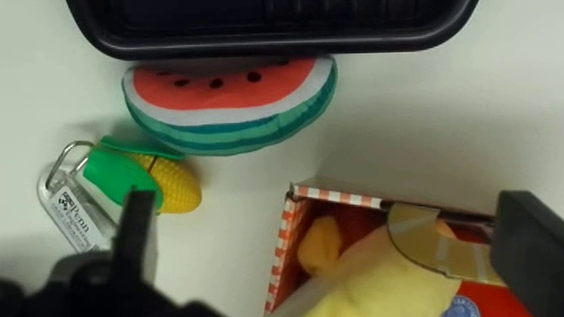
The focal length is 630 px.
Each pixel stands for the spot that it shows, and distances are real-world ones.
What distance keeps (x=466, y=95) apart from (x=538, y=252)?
0.278m

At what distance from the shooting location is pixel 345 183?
42.6 centimetres

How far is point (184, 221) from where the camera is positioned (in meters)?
0.440

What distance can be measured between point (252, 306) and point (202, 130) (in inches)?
6.05

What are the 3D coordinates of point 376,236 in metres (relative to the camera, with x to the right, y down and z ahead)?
(0.048, 0.040, 0.338)

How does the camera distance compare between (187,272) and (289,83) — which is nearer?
(289,83)

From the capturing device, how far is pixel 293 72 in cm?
37.4

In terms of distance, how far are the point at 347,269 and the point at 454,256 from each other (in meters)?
0.051

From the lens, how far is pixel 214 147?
37.4 cm

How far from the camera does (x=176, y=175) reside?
1.325ft

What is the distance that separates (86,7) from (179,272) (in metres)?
0.198

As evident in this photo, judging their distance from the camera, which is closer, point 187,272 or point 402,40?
point 402,40

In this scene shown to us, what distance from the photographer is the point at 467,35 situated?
401mm

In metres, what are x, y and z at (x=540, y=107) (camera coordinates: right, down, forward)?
(0.159, -0.032, 0.413)

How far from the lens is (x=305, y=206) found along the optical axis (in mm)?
356

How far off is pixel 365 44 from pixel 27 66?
0.746ft

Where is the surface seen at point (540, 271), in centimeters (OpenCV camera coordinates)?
(5.6, 2.4, 14.7)

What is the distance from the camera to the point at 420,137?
420 mm

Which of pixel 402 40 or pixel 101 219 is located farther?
pixel 101 219

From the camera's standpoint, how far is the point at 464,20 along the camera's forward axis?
0.372m

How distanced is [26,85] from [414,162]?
26.8 cm
